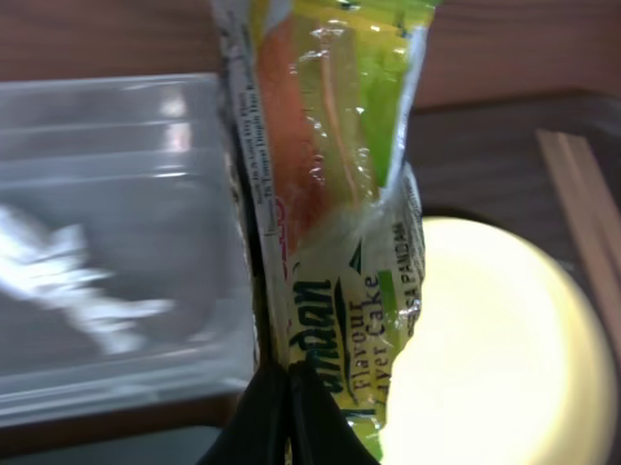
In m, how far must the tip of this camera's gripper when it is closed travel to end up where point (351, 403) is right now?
0.025

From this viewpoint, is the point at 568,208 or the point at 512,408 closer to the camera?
the point at 512,408

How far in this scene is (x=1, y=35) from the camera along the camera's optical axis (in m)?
0.268

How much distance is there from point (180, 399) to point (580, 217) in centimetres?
29.6

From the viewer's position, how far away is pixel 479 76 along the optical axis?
1.064 feet

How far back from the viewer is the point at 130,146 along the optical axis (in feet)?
0.867

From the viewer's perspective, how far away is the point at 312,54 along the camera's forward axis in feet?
0.352

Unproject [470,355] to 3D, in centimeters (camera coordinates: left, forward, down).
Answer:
(-10.2, 27.6, 7.9)

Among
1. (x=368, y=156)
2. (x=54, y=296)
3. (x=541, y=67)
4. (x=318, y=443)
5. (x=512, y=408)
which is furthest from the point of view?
(x=541, y=67)

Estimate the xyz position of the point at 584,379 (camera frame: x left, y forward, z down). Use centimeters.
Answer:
(-16.9, 27.0, 9.1)

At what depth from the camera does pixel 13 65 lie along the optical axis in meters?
0.266

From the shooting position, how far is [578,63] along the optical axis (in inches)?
13.49

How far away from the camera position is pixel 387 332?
0.110m

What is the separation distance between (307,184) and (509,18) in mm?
322

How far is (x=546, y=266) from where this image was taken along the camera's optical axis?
0.275m

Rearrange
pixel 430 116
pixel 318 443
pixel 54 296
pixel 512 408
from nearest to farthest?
pixel 318 443 → pixel 54 296 → pixel 512 408 → pixel 430 116

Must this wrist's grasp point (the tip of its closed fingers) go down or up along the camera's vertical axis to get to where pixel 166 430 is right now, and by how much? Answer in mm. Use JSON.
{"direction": "down", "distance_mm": 81}

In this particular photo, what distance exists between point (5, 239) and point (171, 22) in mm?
183

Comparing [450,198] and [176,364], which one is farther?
[450,198]

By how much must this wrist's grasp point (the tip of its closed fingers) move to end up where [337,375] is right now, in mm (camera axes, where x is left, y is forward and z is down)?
(-14, 13, 3)

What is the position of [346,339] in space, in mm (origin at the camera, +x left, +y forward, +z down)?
(-9, 108, 27)

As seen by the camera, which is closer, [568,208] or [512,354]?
[512,354]

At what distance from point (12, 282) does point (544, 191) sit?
1.164ft

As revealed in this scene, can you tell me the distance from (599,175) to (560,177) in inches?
1.28

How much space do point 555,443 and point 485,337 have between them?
7.3cm

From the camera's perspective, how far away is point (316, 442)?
0.199 ft

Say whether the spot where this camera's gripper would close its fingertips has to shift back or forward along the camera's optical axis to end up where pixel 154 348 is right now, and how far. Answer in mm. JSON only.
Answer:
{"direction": "forward", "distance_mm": 147}
